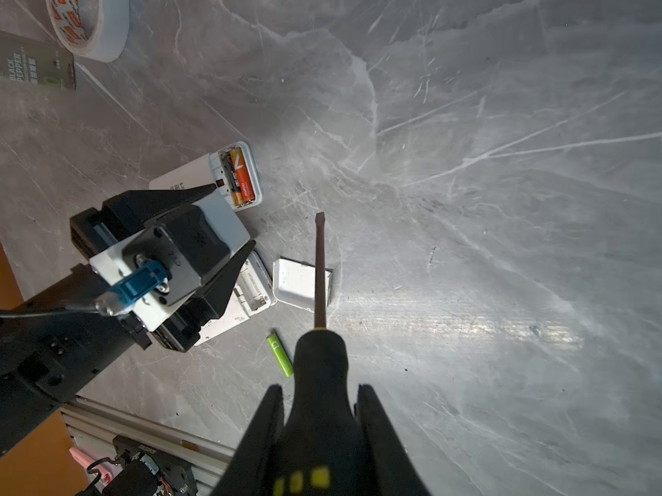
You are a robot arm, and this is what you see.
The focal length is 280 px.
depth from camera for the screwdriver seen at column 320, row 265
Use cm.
14.2 centimetres or so.

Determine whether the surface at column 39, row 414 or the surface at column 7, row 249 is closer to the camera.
The surface at column 39, row 414, it seems.

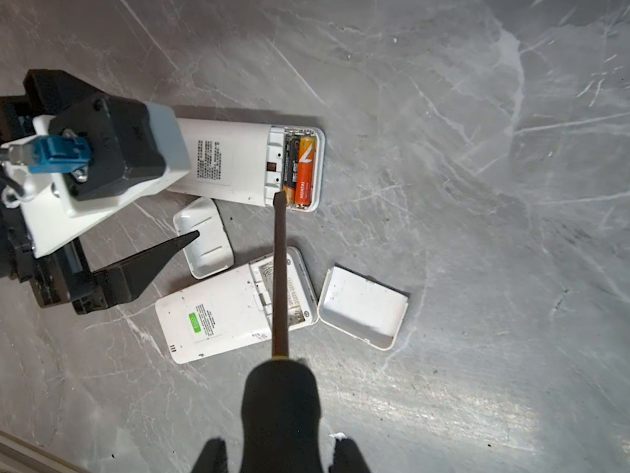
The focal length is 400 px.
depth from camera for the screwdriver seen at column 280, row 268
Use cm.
14.3 centimetres or so.

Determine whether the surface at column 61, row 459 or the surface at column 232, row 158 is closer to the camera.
The surface at column 232, row 158, it seems.

